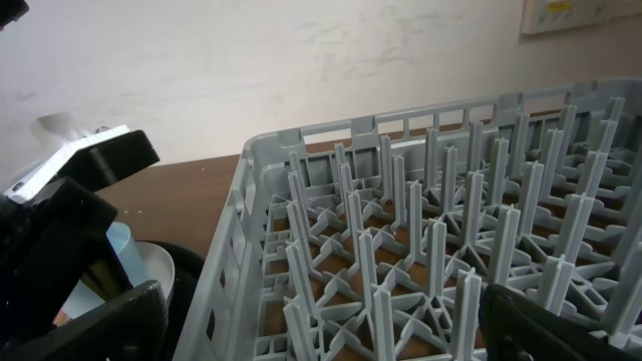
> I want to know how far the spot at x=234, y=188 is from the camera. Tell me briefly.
20.5 cm, roughly.
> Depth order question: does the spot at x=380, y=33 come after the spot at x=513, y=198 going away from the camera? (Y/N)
Y
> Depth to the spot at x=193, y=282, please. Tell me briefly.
Estimated at 33.8 cm.
